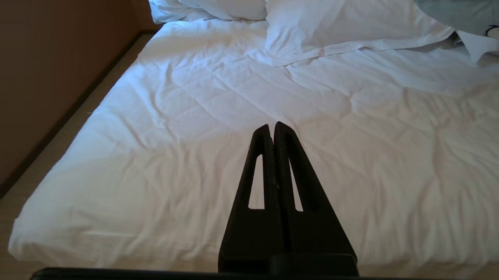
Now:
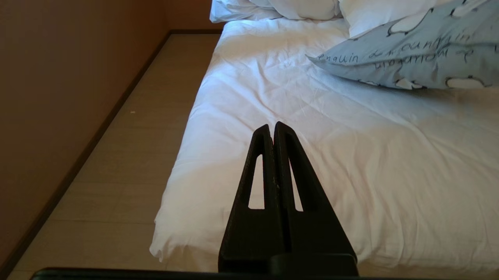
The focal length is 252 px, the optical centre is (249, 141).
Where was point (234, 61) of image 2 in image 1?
[149, 62]
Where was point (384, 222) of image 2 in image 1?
[221, 220]
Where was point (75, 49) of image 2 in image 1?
[19, 51]
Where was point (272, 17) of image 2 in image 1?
[206, 18]
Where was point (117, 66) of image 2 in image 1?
[74, 68]
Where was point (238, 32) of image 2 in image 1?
[166, 33]
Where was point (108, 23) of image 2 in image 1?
[62, 24]
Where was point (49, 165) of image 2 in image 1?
out of view
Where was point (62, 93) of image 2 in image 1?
[4, 95]
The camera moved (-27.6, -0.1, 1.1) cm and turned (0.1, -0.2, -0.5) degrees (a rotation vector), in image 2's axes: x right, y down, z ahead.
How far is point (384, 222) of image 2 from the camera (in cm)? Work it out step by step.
In image 1: (221, 220)
Lens distortion: small
With the camera's turn undone = (221, 220) rotated by (-0.1, 0.2, 0.5) degrees = (221, 220)
Shift in x = 221 - 384 = -163 px
Pixels from centre = 221 - 249 = -28 px
Depth = (focal length · move right - pixels from centre · move ahead) / shift = (252 · (-27.6) - (-28) · 1.1) / (-163) = (-6955.2 - (-30.8)) / (-163) = -6924.4 / (-163) = 42.5 cm
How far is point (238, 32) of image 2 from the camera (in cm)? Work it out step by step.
In image 1: (166, 33)
Lens distortion: small
With the camera's turn undone = (166, 33) rotated by (-0.1, 0.2, 0.5) degrees = (168, 33)
Shift in x = 168 - 238 = -70 px
Pixels from centre = 168 - 249 = -81 px
Depth = (focal length · move right - pixels from centre · move ahead) / shift = (252 · (-27.6) - (-81) · 1.1) / (-70) = (-6955.2 - (-89.1)) / (-70) = -6866.1 / (-70) = 98.1 cm
